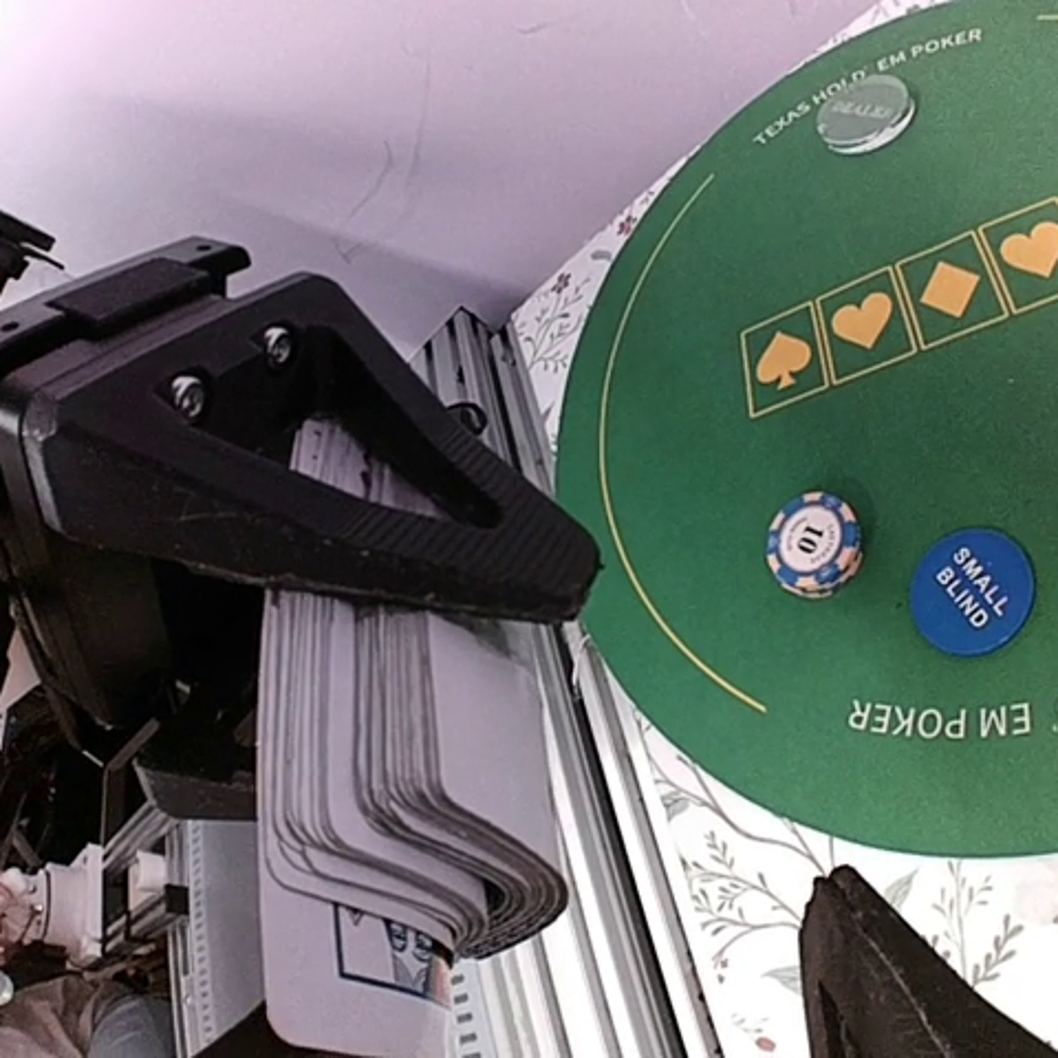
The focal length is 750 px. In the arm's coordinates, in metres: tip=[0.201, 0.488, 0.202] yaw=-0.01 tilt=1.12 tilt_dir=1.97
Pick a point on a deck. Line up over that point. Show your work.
Deck: at (404, 794)
Going straight down, the gripper lands at: (615, 908)
Offset right in the picture ~ -0.001 m
Offset up in the picture ~ 0.011 m
Picture right, in the arm's axes = (cos(yaw), sin(yaw)) = (cos(-0.01), sin(-0.01)) = (1.000, -0.010)
Picture up, in the arm's axes = (-sin(yaw), cos(yaw)) = (0.010, 1.000)
Move = offset right * picture right + offset up * picture up = -0.001 * (1.000, -0.010) + 0.011 * (0.010, 1.000) = (-0.001, 0.011) m
Target = tip + move = (0.201, 0.488) + (-0.001, 0.011) = (0.200, 0.499) m
Distance to move = sqrt((-0.001)**2 + 0.011**2) = 0.011 m
Lined up before moving (within 0.02 m)? 0.011 < 0.02, so yes
